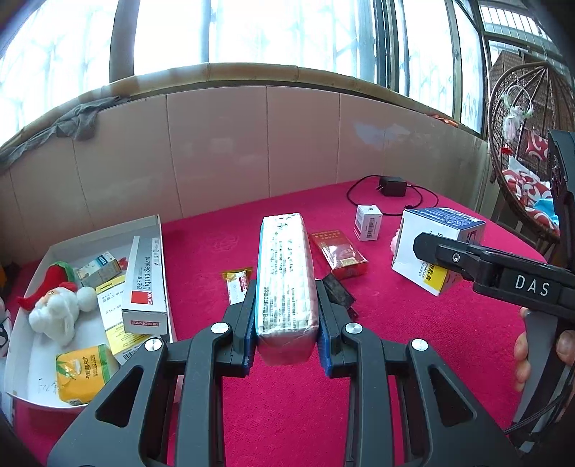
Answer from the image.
How much deeper does the red cloth at pixel (398, 311) sit in the image than the long tissue pack at pixel (285, 276)?
A) 0.24 meters
B) 0.48 meters
C) 0.12 meters
-> C
For my depth test, please say which of the spot at (103, 174) and the spot at (458, 116) is the farther object.
A) the spot at (458, 116)
B) the spot at (103, 174)
-> A
I need the actual distance from the long tissue pack at pixel (285, 276) to the spot at (458, 116), not the on-screen one.
A) 7.69 meters
B) 3.64 meters
C) 1.73 meters
-> C
Let me know the depth of the spot at (195, 124).
A) 0.35 meters
B) 0.18 meters
-> A
I want to know how far the spot at (237, 149) is from the camera.
A) 0.19 meters
B) 0.42 meters
-> B
What's the distance from my viewpoint to the spot at (405, 397)?
A) 0.05 meters
B) 0.02 meters
C) 0.12 meters
-> A
Between the spot at (366, 309) and the spot at (306, 128), which is at greater depth?
A) the spot at (306, 128)
B) the spot at (366, 309)
-> A
